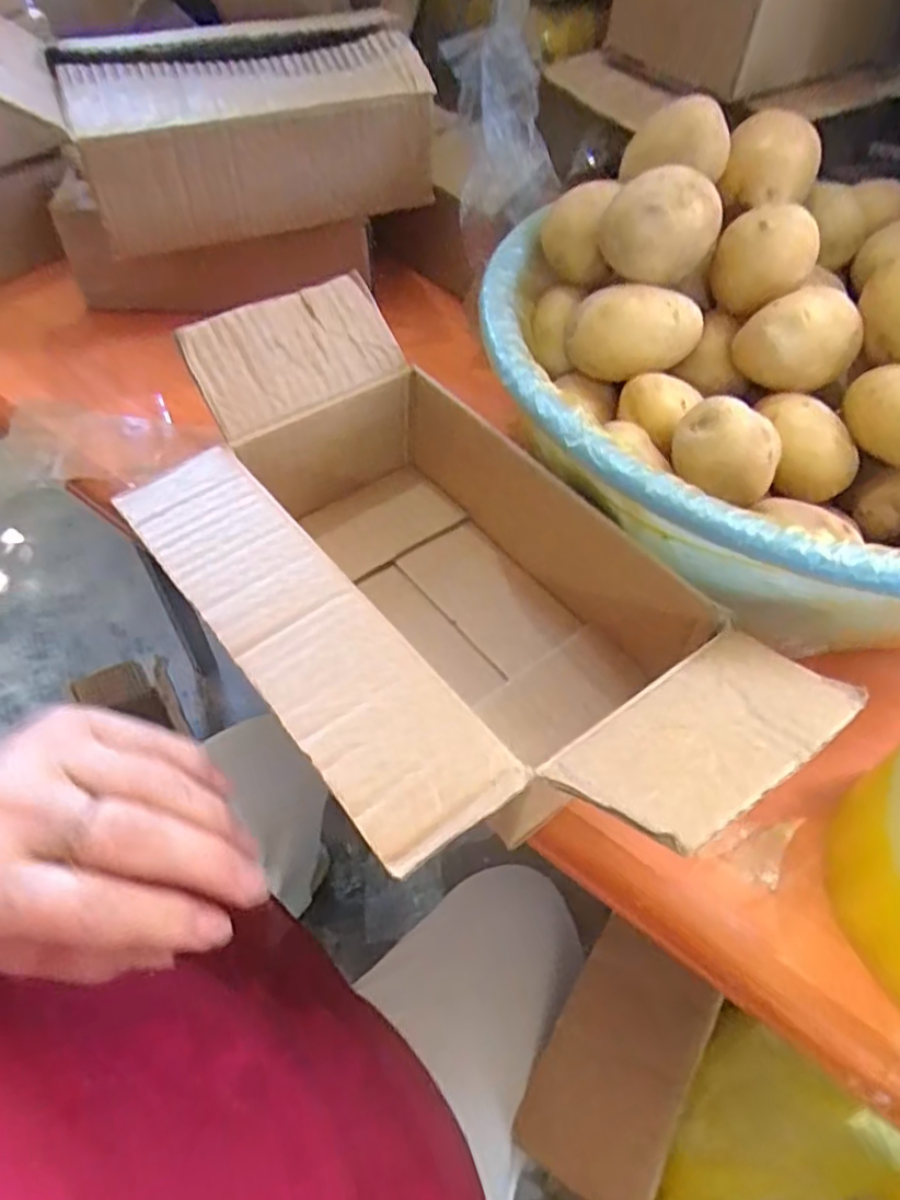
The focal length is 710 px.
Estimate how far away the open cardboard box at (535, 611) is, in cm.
30.7
